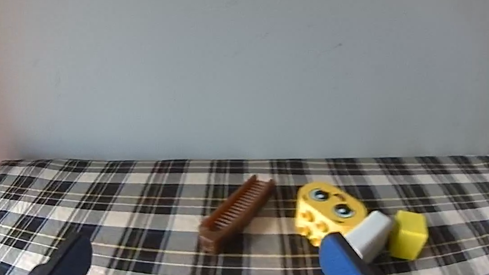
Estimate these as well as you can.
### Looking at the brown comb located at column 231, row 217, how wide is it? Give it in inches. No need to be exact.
1in

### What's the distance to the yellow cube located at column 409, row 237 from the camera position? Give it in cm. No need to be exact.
16cm

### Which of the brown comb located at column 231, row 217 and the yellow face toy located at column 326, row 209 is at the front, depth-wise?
the yellow face toy

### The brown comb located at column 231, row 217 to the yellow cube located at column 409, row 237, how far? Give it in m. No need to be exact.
0.15m

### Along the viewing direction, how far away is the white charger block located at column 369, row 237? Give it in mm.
155mm

